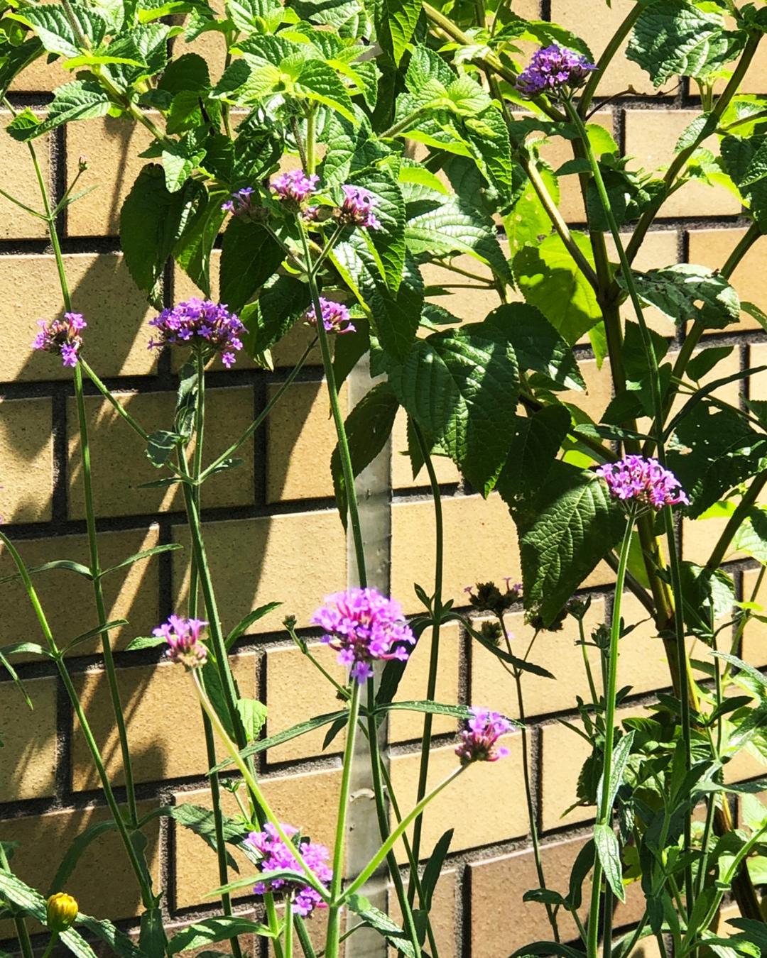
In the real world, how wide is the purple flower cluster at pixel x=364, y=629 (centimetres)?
4.4 centimetres.
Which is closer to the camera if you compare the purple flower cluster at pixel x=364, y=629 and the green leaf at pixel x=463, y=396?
The purple flower cluster.
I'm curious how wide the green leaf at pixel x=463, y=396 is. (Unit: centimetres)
6.1 centimetres.
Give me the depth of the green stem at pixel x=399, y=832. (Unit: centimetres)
73.4 centimetres.
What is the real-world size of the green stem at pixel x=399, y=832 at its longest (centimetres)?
7.7 centimetres.
